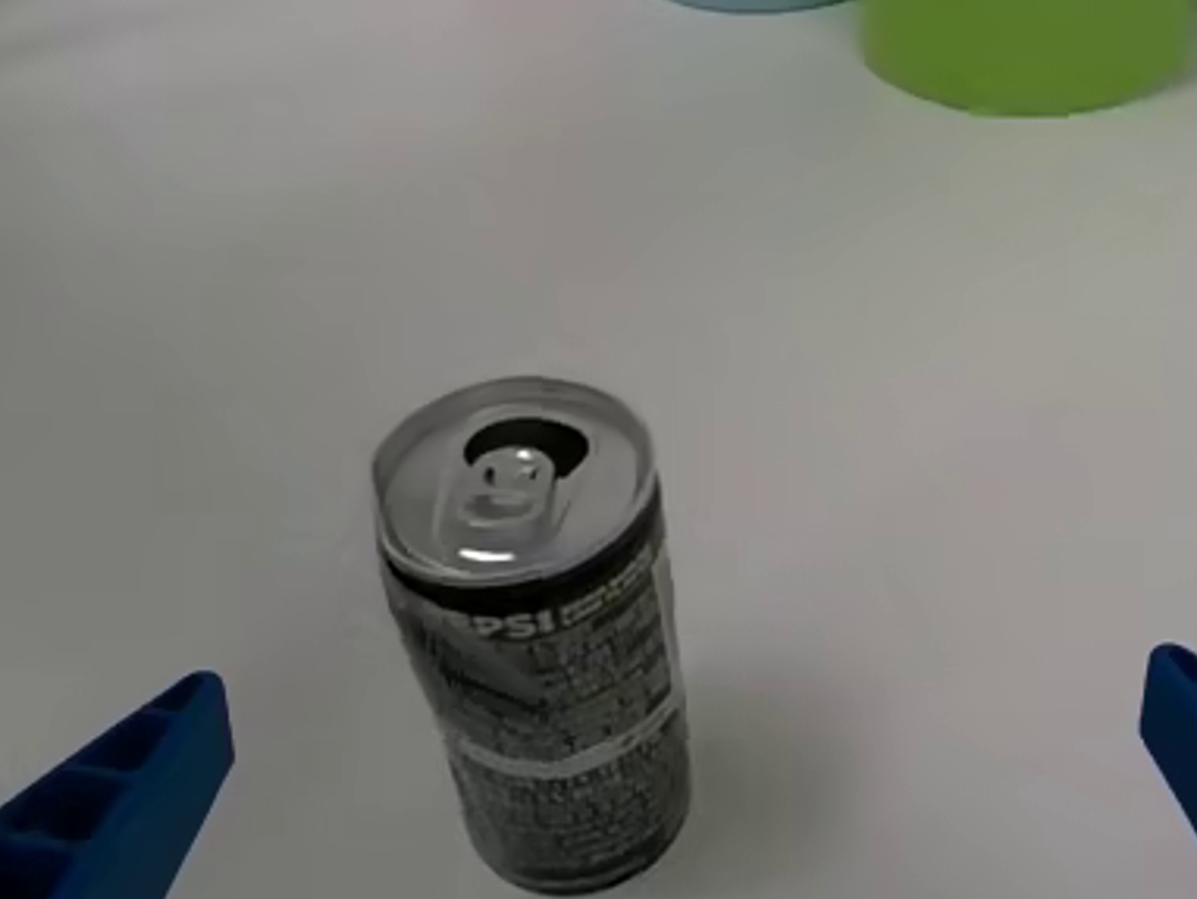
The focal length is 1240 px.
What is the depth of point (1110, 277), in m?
0.43
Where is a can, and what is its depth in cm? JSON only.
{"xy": [527, 571], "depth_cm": 20.2}
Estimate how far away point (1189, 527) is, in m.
0.34
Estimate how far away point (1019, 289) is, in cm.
43.0
